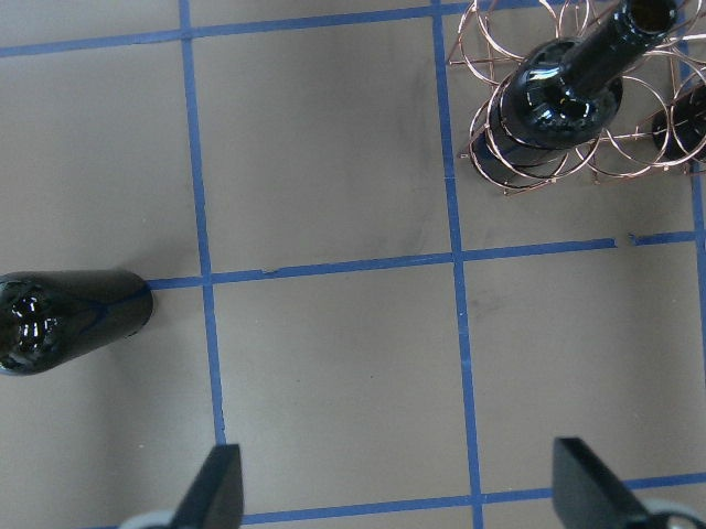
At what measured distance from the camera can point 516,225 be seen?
498mm

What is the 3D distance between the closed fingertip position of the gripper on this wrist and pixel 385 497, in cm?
38.6

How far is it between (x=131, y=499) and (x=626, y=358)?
0.508 m

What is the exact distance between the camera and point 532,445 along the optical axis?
50.3 cm

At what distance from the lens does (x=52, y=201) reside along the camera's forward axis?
49.8 centimetres

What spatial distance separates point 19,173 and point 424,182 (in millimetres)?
396

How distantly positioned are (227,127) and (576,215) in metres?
0.351

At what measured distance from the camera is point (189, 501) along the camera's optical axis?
0.113 m

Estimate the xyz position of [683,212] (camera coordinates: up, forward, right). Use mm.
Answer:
(48, 498, 317)

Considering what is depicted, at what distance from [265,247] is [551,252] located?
0.917ft

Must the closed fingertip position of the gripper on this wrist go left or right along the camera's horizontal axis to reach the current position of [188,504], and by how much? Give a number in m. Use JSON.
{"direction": "left", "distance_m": 0.049}

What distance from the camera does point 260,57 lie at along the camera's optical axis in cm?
49.4

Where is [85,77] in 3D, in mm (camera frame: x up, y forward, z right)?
(179, 494, -267)

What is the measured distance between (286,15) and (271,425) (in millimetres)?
401

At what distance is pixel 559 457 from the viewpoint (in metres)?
0.140

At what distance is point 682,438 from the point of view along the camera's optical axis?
0.503 m

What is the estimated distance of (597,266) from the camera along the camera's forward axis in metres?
0.499

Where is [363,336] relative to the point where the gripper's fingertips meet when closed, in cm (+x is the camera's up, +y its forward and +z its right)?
(-1.4, 34.1, -0.7)

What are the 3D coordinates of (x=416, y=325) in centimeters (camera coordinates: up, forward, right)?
(-6.3, 50.0, 5.6)

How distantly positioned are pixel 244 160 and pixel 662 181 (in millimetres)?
409

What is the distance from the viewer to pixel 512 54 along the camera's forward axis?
468 millimetres

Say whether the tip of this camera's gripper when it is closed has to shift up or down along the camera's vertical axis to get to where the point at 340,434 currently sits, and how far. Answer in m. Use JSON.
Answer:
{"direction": "down", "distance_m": 0.111}
